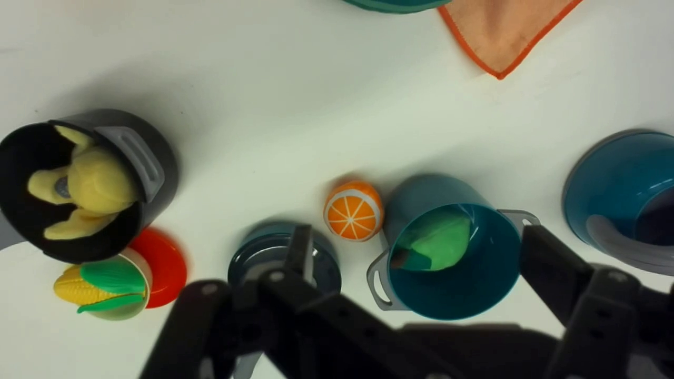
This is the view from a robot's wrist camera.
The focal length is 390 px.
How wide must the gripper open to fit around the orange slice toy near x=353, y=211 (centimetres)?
I'd put it at 5.4 centimetres.
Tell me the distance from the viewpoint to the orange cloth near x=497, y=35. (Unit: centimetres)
The orange cloth near x=497, y=35 sits about 32.9 centimetres away.
